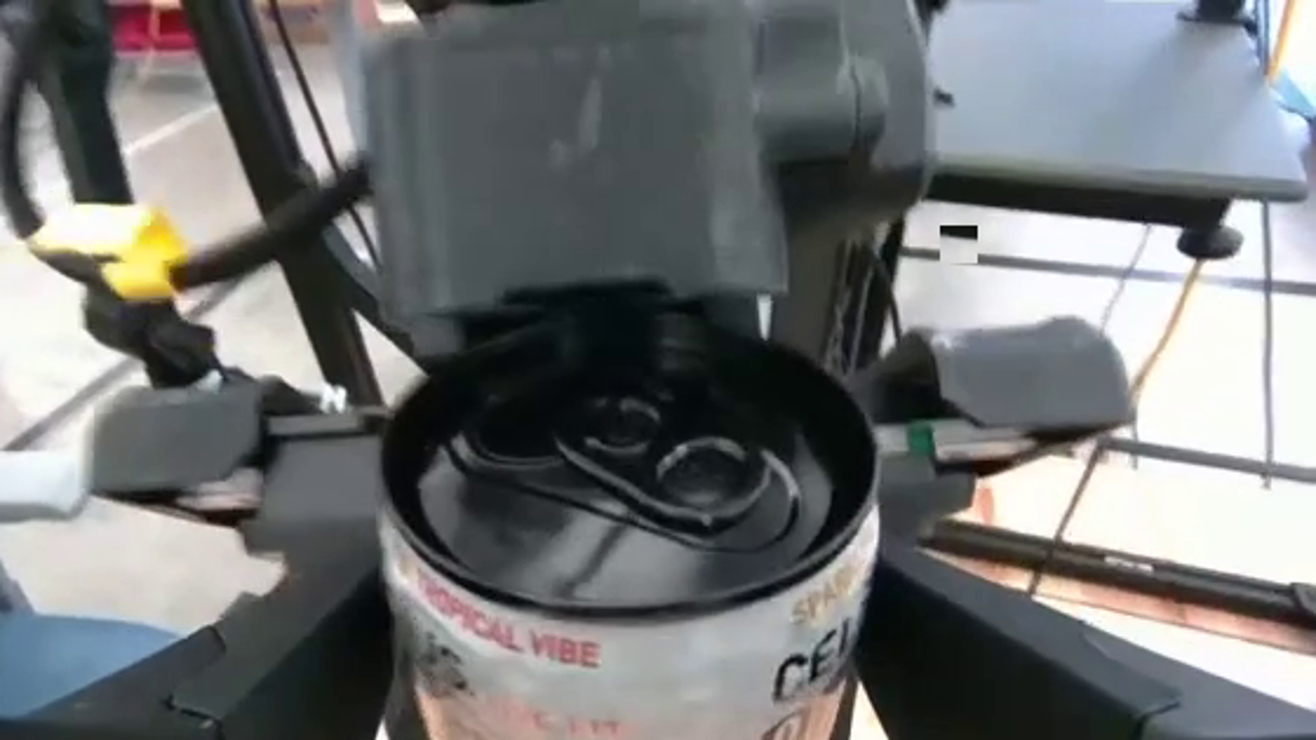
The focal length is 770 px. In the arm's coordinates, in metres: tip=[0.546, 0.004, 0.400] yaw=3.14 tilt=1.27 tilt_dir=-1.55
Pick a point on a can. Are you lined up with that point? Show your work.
Can: at (628, 461)
Spot straight below the gripper: (636, 558)
Error right in the picture ≈ 0.000 m
Error up in the picture ≈ -0.008 m (as if seen from straight overhead; perspective puts the point's pixel above the landing spot)
Picture right, in the arm's axes = (cos(yaw), sin(yaw)) = (cos(3.14), sin(3.14)) = (-1.000, 0.002)
Picture up, in the arm's axes = (-sin(yaw), cos(yaw)) = (-0.002, -1.000)
Move = error right · picture right + error up · picture up = 0.000 · (-1.000, 0.002) + (-0.008) · (-0.002, -1.000) = (0.000, 0.008) m
New position = tip + move = (0.546, 0.004) + (0.000, 0.008) = (0.546, 0.012) m
Length of the move = √(0.000² + 0.008²) = 0.008 m
Lined up (within 0.02 m)? 0.008 < 0.02, so yes
